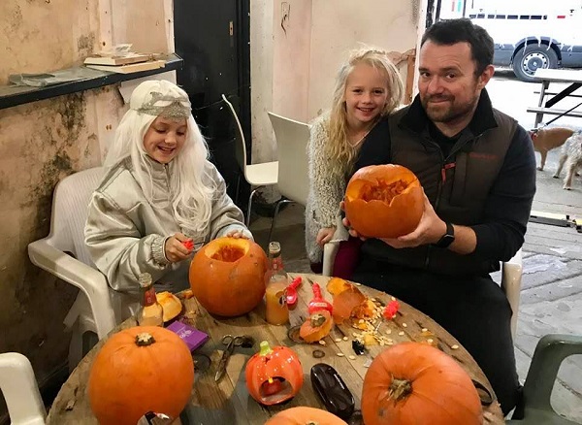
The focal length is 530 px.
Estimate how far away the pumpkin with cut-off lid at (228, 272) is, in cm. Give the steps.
Endpoints: (228, 237), (228, 317)
Real size ≈ 22.1 cm
Size in the image = 317 - 237 = 80 px
Distance from the camera = focal length · real size / size in the image = 530 · 22.1 / 80 = 146.4 cm
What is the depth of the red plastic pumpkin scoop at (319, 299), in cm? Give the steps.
Endpoints: (317, 282), (317, 312)
Real size ≈ 8.2 cm
Size in the image = 312 - 282 = 30 px
Distance from the camera = focal length · real size / size in the image = 530 · 8.2 / 30 = 144.9 cm
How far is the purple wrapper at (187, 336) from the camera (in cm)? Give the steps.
Endpoints: (175, 320), (201, 345)
Real size ≈ 9.6 cm
Size in the image = √((201 - 175)² + (345 - 320)²) = 36 px
Distance from the camera = focal length · real size / size in the image = 530 · 9.6 / 36 = 141.3 cm
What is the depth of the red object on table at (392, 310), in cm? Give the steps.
Endpoints: (397, 300), (385, 319)
Real size ≈ 6.4 cm
Size in the image = √((397 - 385)² + (319 - 300)²) = 22 px
Distance from the camera = focal length · real size / size in the image = 530 · 6.4 / 22 = 154.2 cm
